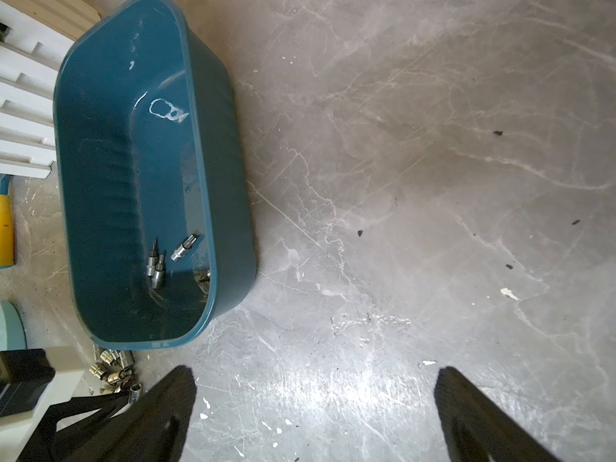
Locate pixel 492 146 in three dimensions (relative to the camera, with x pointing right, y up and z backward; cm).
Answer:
(12.1, 5.2, -17.0)

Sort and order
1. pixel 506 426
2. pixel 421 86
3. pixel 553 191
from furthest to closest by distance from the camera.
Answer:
pixel 421 86 > pixel 553 191 > pixel 506 426

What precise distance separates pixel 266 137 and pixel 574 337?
25.3 cm

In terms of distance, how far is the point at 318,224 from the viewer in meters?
0.215

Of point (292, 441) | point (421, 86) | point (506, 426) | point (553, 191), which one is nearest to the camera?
point (506, 426)

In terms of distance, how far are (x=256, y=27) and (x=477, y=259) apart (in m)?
0.258

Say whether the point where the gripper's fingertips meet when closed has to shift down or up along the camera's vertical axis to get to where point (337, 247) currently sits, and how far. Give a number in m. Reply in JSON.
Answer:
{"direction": "up", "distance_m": 0.038}

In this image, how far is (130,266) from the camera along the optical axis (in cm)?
27.3

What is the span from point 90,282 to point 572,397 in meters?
0.371

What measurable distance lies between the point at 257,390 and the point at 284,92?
25.1 cm

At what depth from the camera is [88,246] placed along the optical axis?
9.53 inches

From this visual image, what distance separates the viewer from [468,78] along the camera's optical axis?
0.175m

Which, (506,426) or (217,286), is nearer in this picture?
(506,426)

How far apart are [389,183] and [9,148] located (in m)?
0.432

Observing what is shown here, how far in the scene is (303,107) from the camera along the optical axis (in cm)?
22.0

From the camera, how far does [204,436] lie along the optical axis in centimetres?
26.1

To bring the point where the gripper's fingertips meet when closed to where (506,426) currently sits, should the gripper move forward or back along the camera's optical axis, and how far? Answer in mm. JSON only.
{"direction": "back", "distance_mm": 29}

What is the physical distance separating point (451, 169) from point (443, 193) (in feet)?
0.052

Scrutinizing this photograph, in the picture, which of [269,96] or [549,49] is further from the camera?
[269,96]

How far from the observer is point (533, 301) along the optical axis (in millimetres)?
162

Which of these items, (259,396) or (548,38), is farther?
(259,396)

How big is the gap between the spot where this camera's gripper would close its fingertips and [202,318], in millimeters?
105

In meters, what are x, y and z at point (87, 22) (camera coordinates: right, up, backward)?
(-0.248, 0.219, -0.293)

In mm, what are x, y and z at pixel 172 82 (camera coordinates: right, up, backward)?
(-139, 142, -267)

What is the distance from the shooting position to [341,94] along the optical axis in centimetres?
20.8

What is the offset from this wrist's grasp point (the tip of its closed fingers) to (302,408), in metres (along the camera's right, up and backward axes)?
(-0.005, -0.090, -0.126)

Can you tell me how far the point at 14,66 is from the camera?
9.89 inches
